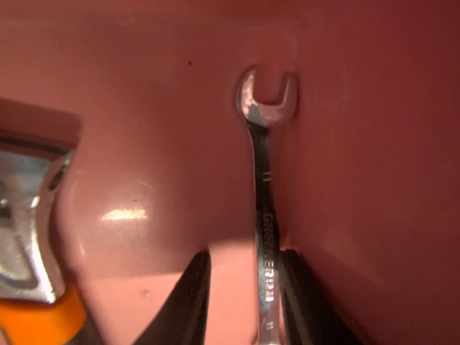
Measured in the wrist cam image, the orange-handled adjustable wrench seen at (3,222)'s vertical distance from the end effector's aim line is 42 millimetres up.
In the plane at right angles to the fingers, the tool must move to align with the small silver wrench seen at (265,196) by 6 millimetres to the right and 35 millimetres up.
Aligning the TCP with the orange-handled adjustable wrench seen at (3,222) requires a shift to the left.
